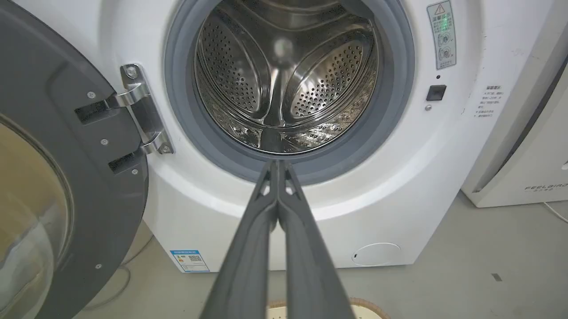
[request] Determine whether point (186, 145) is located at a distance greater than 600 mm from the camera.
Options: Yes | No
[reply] No
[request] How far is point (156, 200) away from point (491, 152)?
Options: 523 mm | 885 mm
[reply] 885 mm
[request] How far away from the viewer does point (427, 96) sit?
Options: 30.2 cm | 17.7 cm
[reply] 30.2 cm
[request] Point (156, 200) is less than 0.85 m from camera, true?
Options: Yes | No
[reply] Yes
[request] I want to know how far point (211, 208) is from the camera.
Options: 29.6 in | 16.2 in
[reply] 16.2 in
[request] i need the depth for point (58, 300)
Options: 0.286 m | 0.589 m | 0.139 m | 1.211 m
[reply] 0.286 m
